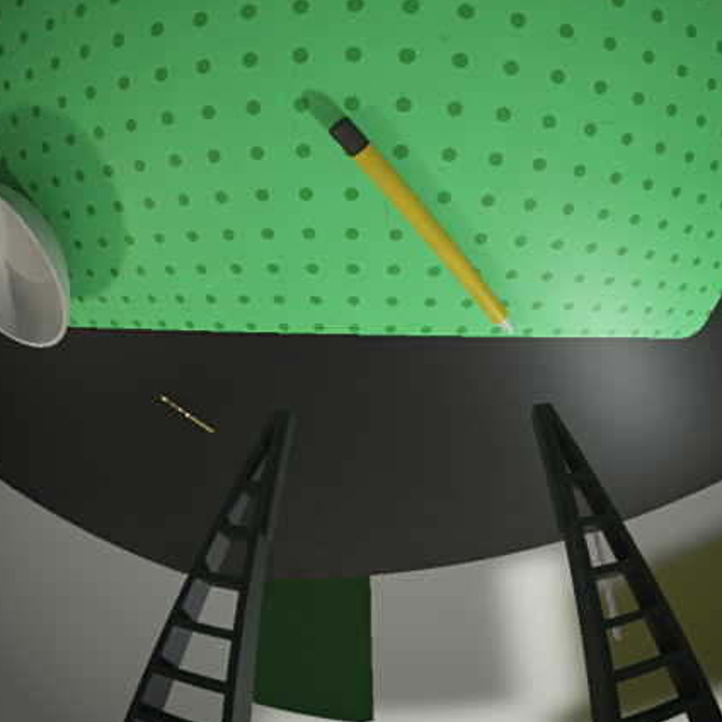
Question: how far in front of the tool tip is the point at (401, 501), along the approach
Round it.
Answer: 4 inches

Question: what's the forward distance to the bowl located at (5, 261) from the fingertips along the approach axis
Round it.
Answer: 3 inches

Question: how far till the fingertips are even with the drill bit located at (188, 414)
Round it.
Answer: 4 inches

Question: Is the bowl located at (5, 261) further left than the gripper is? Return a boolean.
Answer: true

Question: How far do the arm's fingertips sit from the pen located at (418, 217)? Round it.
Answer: 3 inches

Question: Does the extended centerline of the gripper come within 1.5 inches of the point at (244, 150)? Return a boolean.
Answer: false

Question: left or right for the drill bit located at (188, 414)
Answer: left

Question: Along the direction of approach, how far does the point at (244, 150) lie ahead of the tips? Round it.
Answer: 4 inches

